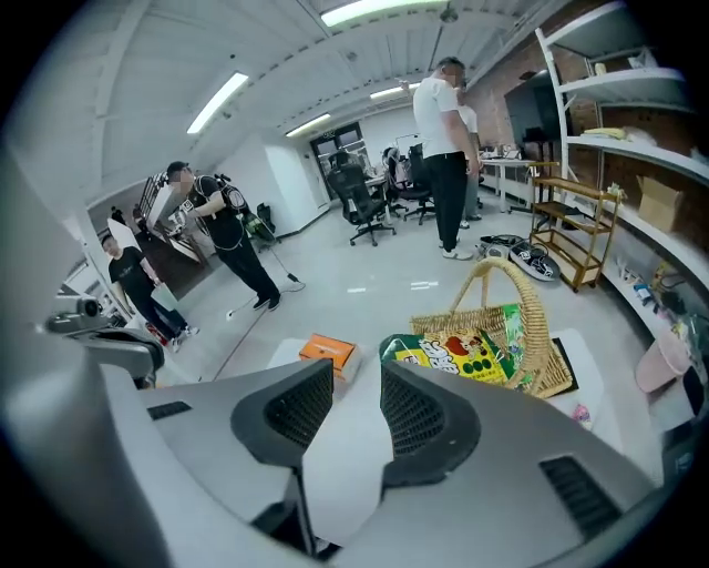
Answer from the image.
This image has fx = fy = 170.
[request] how far between the point at 332,256 and the orange box at 330,353
[feet]
[reply] 6.3
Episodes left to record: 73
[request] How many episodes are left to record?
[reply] 73 episodes
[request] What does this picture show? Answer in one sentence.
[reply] A fisheye view past a gripper's two dark jaws shows a wicker basket and packages on a white surface, with people standing in an office-like room.
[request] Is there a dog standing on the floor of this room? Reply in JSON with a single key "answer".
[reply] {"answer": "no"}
[request] nearer the camera? the point at 481,352 or the point at 321,352
[reply] point at 481,352
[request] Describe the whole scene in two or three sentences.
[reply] A wide, round-edged view looks out over a gripper into a bright room with a shiny pale floor, long ceiling lights and a brick wall. A handled wicker basket holding colourful packaging sits in front of the gripper, beside a small orange box. Several people stand further back, with black office chairs and desks behind them and white shelves along the right side.
[request] Depth estimate for the orange box at 330,353, please. [feet]
[reply] 1.3
